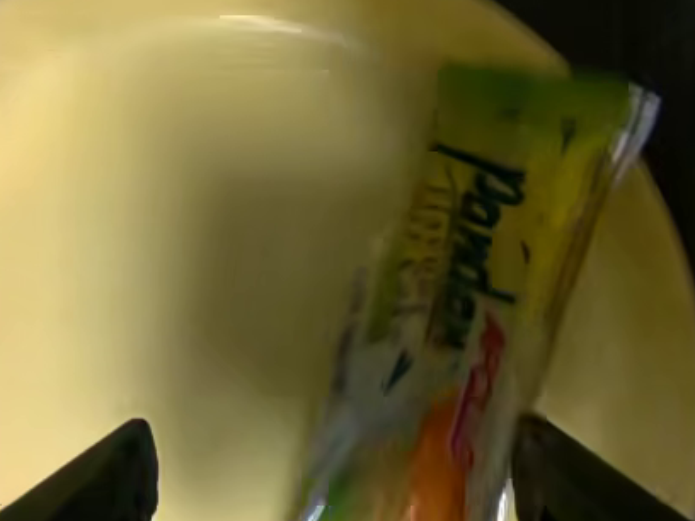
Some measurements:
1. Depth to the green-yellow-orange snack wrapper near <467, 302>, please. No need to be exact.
10 centimetres
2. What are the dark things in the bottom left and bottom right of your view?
They look like the tips of my gripper's fingers.
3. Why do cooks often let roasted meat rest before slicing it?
Resting helps the meat hold on to its juices when it is cut.
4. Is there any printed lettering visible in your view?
Yes, there is.
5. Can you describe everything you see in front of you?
I see a shiny plastic wrapper with a colorful printed design, lying on a smooth, rounded, pale yellow surface that looks like a plate or bowl. Two dark gripper tips show at the lower edges of the view, and the area beyond the rim at the upper right is dark. The picture is rather blurry.
